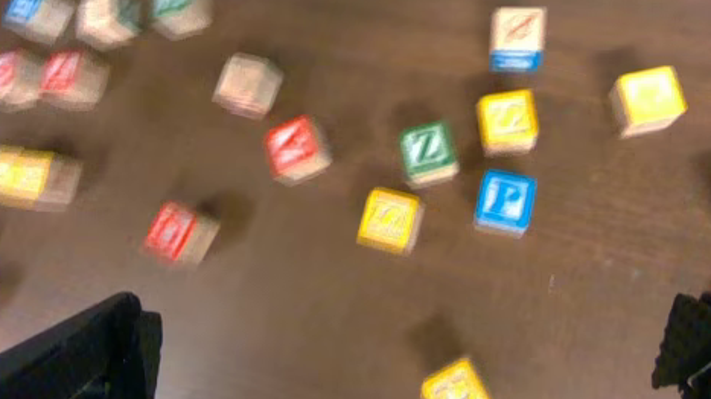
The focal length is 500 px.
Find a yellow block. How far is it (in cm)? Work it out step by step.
Pixel: (393, 206)
Endpoints: (364, 214), (414, 226)
Span in pixels = sqrt((414 - 364)^2 + (226 - 214)^2) = 51 px
Real span: about 3.3 cm
Depth = focal length * real span / span in pixels = 500 * 3.3 / 51 = 32.4 cm
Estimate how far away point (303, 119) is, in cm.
34.2
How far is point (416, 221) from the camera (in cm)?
31.7
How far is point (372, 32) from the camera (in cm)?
39.1
